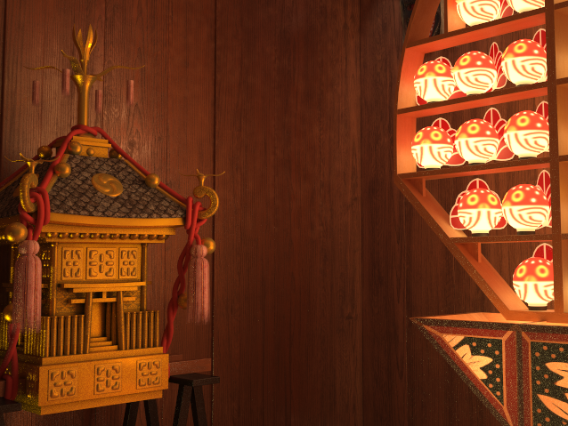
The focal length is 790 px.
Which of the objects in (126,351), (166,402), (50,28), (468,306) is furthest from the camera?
(468,306)

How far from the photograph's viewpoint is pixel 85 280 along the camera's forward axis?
7.46 feet

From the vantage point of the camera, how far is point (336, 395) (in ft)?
11.4

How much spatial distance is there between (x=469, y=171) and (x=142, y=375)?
3.74ft

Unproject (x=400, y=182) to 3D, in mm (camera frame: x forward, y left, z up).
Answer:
(2608, -389, 101)

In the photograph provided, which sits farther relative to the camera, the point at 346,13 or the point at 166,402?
the point at 346,13

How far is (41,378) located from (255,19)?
69.1 inches

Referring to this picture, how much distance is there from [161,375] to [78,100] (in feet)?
2.81

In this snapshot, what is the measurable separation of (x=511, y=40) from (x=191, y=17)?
125 cm

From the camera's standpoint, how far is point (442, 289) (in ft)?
10.6

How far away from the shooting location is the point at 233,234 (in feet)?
10.3

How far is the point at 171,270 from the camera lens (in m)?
2.97

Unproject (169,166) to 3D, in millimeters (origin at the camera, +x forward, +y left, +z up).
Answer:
(2983, 421, 173)

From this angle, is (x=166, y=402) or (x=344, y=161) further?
(x=344, y=161)

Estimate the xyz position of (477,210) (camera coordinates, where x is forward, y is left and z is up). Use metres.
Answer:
(2.36, -0.59, 0.01)

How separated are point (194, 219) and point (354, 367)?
58.4 inches

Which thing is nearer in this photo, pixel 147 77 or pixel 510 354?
pixel 510 354

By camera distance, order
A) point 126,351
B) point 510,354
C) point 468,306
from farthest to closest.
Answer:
point 468,306 → point 126,351 → point 510,354

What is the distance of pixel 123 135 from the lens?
2.87 metres

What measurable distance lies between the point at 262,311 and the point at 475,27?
4.78ft

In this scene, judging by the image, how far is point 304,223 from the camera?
11.1 feet

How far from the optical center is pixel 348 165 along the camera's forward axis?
11.8 feet

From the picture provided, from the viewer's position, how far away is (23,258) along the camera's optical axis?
2036mm
